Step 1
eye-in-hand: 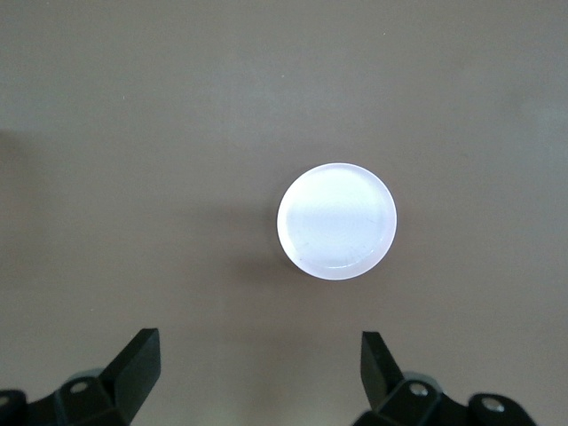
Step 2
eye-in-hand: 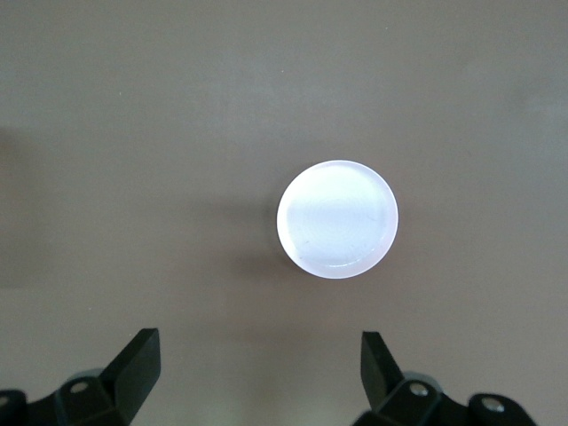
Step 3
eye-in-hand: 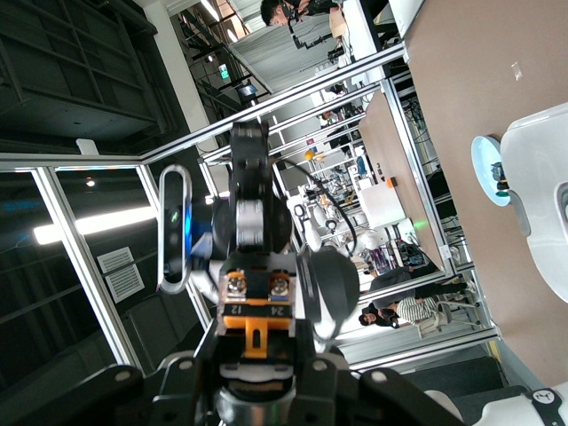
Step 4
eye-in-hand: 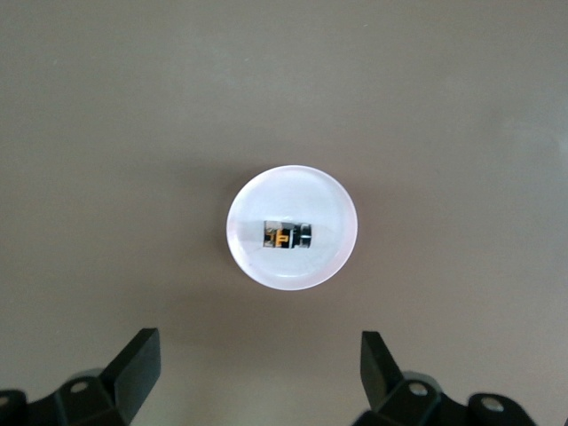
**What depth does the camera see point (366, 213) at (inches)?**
19.8 inches

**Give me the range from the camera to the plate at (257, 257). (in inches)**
19.9 inches

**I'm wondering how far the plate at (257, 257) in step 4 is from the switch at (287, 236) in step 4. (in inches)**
2.7 inches

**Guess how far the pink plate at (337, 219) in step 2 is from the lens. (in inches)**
21.0 inches

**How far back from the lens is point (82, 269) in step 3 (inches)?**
39.7 inches

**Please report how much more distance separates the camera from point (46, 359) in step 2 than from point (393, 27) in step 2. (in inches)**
3.8 inches

